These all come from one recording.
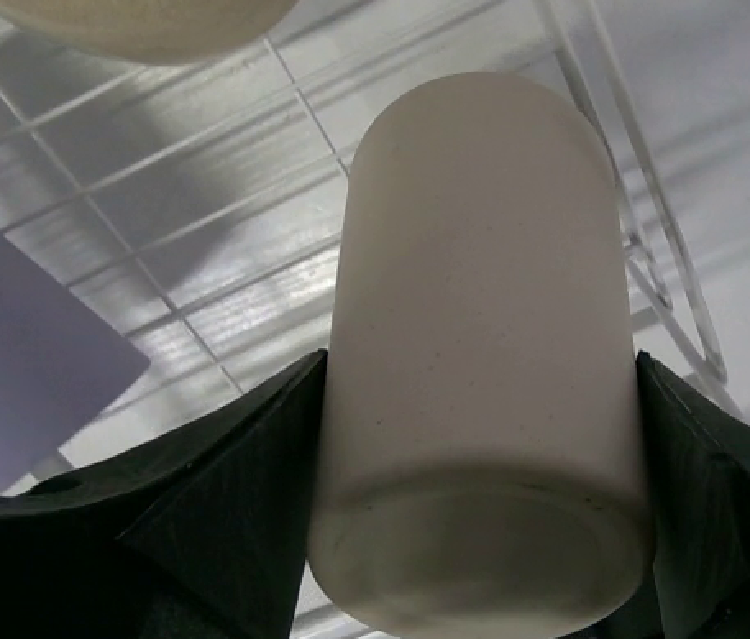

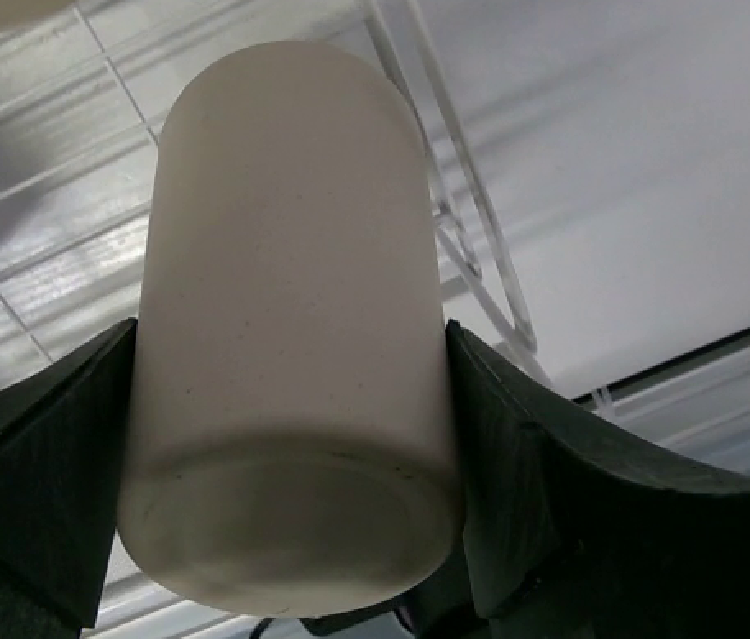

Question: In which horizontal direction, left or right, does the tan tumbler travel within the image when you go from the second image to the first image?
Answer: right

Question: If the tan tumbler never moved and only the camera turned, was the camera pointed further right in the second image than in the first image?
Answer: yes

